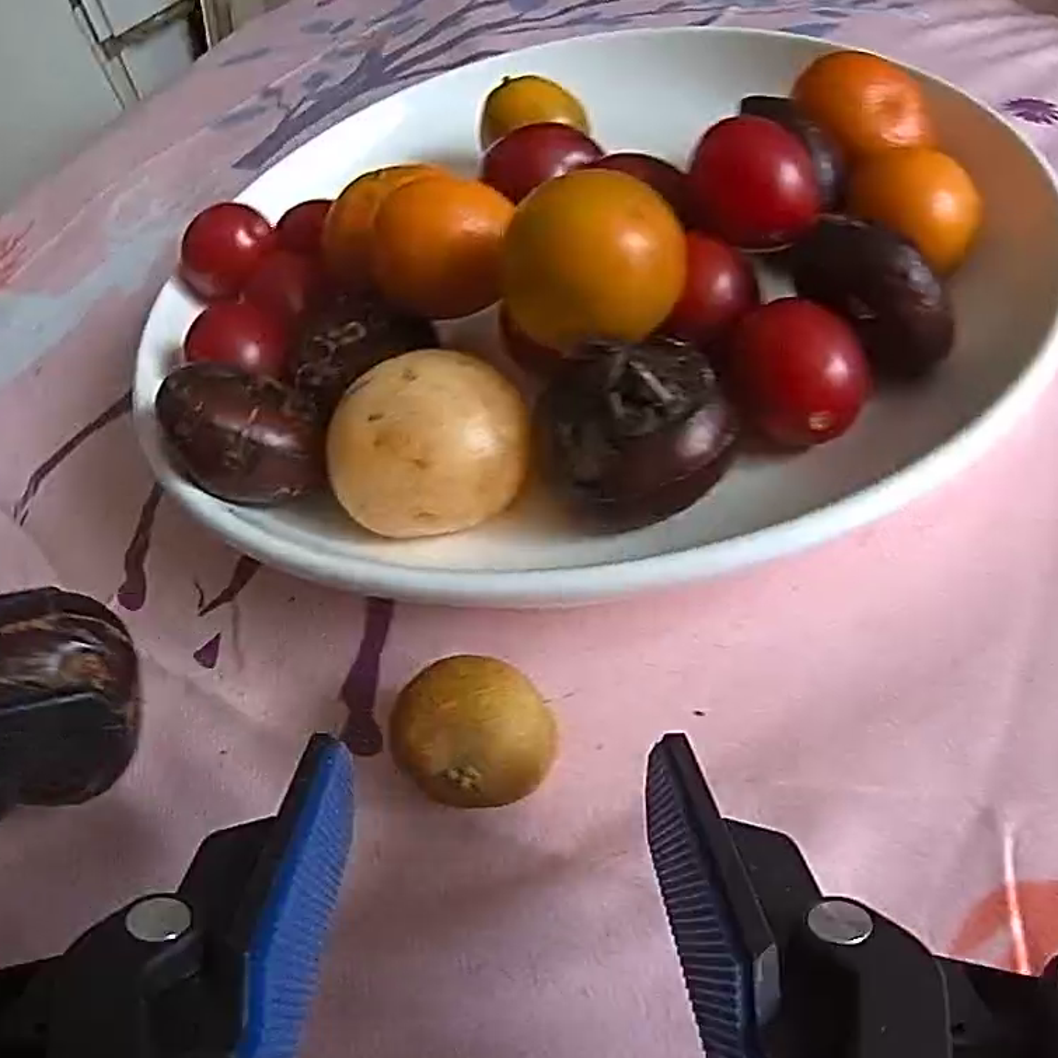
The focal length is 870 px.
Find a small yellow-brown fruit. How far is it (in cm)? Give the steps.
Position in the image: (471, 727)
Endpoints: (414, 675), (532, 793)
Apparent size = √((532 - 414)² + (793 - 675)²) = 167 px
Real size ≈ 2.9 cm
Depth = focal length × real size / apparent size = 870 × 2.9 / 167 = 15.1 cm
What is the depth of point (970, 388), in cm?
15.4
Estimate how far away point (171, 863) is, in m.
0.156
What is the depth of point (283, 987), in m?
0.079
